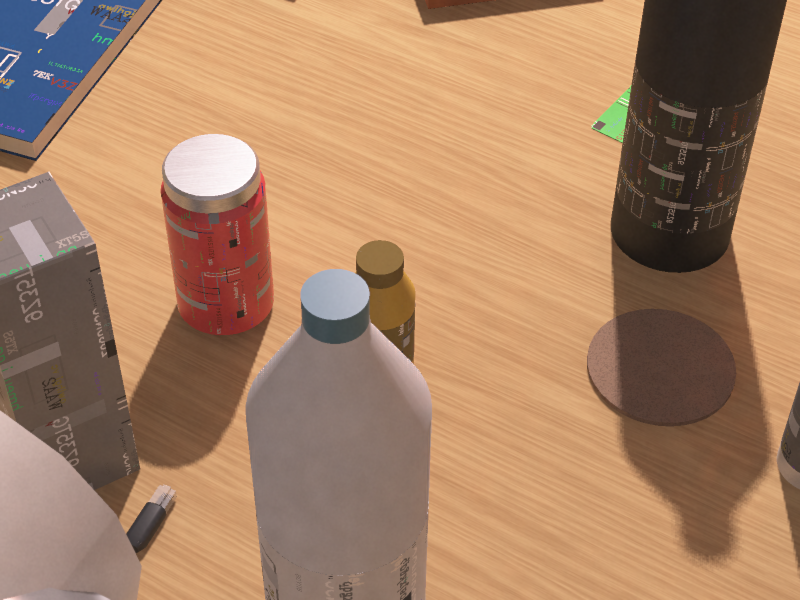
The coaster located at <661, 367> sits 1042 mm from the camera.
In this image, the depth of the bottle located at <340, 455> is roughly 693 mm.
The depth of the box located at <60, 335> is 865 mm.
